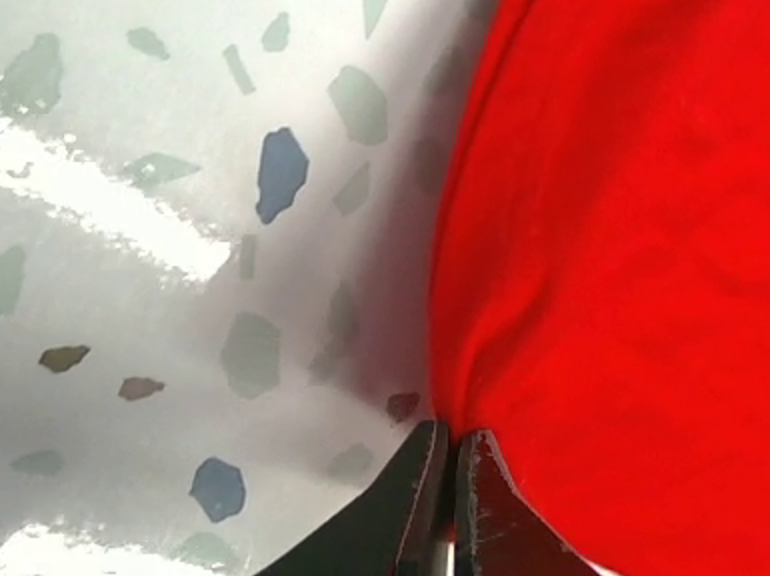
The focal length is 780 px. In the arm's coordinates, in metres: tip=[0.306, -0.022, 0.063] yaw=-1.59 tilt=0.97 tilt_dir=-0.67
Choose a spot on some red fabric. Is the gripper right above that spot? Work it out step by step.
Red fabric: pixel (739, 247)
Spot straight below the gripper: (305, 389)
Error right in the picture ≈ 0.191 m
Error up in the picture ≈ 0.031 m
Picture right, in the arm's axes = (cos(yaw), sin(yaw)) = (cos(-1.59), sin(-1.59)) = (-0.019, -1.000)
Picture up, in the arm's axes = (-sin(yaw), cos(yaw)) = (1.000, -0.019)
Move = error right × picture right + error up × picture up = 0.191 × (-0.019, -1.000) + 0.031 × (1.000, -0.019) = (0.027, -0.192) m
Target = tip + move = (0.306, -0.022) + (0.027, -0.192) = (0.333, -0.214) m
Distance to move = √(0.027² + (-0.192)²) = 0.194 m
Lined up (within 0.02 m)? 0.194 ≥ 0.02, so no
